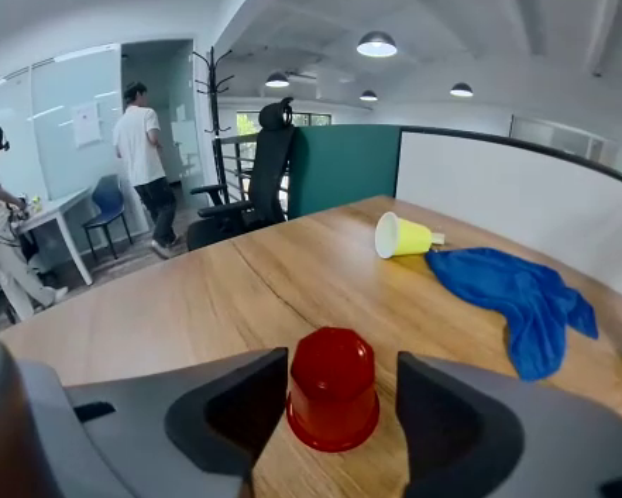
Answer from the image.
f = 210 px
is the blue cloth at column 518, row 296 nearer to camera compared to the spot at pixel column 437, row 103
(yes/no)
yes
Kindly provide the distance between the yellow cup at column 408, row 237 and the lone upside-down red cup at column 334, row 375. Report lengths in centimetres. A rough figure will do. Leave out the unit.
25
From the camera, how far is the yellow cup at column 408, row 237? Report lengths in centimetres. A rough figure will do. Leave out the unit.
30
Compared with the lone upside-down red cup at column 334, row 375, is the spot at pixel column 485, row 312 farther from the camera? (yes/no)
yes
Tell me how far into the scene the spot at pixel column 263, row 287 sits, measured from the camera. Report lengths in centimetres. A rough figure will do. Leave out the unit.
28
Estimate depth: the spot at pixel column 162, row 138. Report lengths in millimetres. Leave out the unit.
3874
